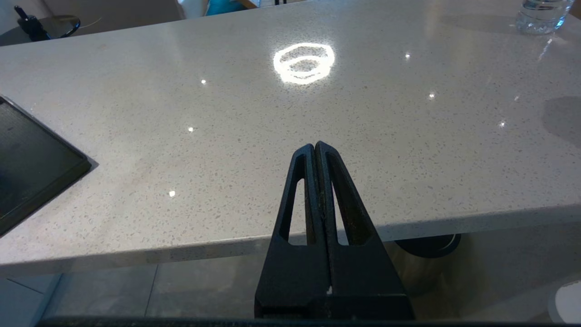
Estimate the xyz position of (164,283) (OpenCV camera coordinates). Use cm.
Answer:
(-49.6, 44.9, 111.0)

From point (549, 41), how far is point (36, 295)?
1.547 metres

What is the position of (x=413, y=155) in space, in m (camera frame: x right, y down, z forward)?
(0.140, -0.013, 0.340)

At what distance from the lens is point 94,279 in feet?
3.750

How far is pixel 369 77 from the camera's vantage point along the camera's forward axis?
0.452m

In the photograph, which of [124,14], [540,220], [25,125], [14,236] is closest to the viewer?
[540,220]

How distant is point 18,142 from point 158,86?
22.2 cm

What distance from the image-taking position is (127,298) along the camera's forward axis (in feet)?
3.568

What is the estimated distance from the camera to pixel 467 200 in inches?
11.59

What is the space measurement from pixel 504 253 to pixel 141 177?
31.26 inches

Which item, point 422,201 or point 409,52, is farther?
point 409,52

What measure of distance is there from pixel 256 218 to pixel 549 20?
0.546m

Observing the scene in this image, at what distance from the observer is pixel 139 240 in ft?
1.017

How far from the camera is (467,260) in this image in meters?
0.857

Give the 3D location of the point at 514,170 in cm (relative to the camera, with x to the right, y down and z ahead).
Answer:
(23.8, 0.3, 31.1)

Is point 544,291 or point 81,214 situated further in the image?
point 544,291

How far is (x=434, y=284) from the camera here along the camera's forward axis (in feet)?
3.168

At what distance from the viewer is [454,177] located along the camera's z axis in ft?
1.028

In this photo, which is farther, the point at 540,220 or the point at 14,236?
the point at 14,236

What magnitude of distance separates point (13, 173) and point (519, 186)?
0.631 metres

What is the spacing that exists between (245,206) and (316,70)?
0.908 ft

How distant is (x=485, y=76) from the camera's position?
420mm

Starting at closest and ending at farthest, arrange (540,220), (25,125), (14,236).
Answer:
(540,220)
(14,236)
(25,125)
